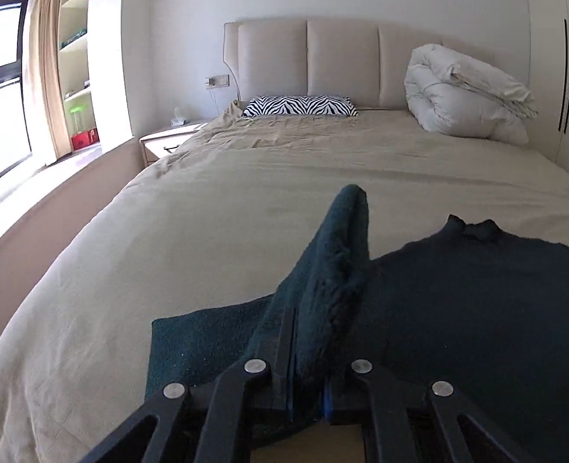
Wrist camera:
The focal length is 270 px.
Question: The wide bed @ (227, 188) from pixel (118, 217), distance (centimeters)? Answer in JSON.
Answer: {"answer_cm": 22.6}

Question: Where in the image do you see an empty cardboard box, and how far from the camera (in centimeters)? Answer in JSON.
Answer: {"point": null, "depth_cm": null}

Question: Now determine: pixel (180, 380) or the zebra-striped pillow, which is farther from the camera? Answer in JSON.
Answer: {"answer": "zebra-striped pillow"}

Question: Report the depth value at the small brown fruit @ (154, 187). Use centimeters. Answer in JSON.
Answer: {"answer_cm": null}

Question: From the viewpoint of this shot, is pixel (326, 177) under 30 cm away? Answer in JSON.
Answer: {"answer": false}

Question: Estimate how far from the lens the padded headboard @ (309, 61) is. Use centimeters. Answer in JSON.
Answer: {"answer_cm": 134.7}

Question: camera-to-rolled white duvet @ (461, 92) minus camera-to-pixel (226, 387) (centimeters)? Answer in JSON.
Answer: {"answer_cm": 78.5}

